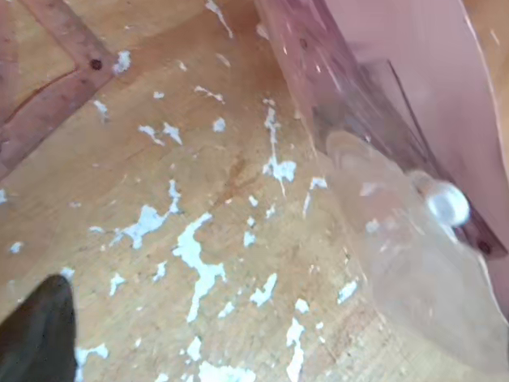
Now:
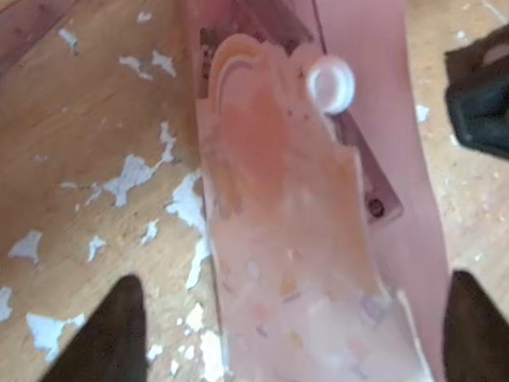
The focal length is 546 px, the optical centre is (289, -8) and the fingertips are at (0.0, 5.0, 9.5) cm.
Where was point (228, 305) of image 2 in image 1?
[220, 337]
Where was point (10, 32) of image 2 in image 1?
[58, 99]
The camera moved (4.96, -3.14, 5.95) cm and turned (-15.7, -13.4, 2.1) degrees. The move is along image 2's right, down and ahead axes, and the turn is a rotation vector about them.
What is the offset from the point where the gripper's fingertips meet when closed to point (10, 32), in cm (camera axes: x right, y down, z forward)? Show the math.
In image 1: (58, 99)
Lens distortion: small
Without the rotation = (58, 99) rotated by (15.7, 13.4, -2.1) degrees = (201, -49)
Parallax in x = 201 - 10 = 191 px
Pixels from centre = 201 - 289 = -88 px
Depth = (focal length · move right - pixels from centre · move ahead) / parallax = (546 · 4.96 - (-88) · 5.95) / 191 = (2708.16 - (-523.6)) / 191 = 3231.76 / 191 = 16.9 cm
Right of the camera = (x - centre x) · depth / focal length = (10 - 289) · 16.9 / 546 = -8.6 cm
Down from the camera = (y - centre y) · depth / focal length = (32 - (-8)) · 16.9 / 546 = 1.2 cm
Offset = (right, down, depth) - fingertips = (-8.6, 1.2, 16.9) - (0.0, 5.0, 9.5) = (-8.6, -3.8, 7.4) cm
Between the fingers? no
